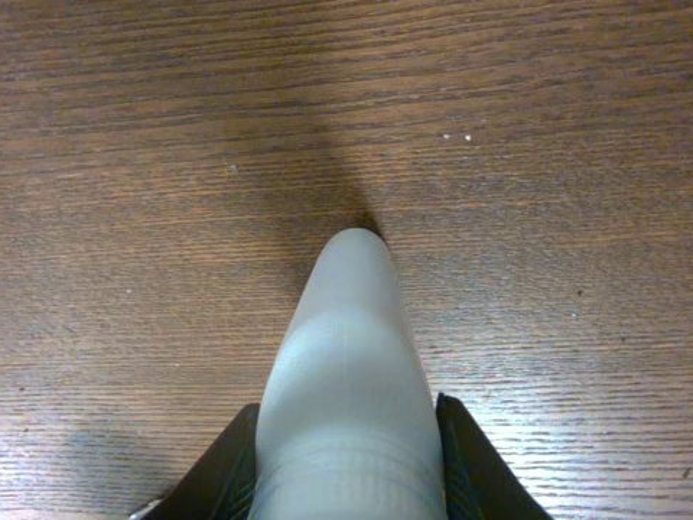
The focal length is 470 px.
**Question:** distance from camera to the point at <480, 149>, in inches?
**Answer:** 6.1 in

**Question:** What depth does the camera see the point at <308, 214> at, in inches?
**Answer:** 6.4 in

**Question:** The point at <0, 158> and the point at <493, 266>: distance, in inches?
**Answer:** 7.0 in

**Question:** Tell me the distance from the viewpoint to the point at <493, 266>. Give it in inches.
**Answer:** 6.4 in

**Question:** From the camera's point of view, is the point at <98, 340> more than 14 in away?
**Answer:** no

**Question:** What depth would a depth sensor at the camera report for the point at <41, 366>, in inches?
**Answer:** 7.1 in

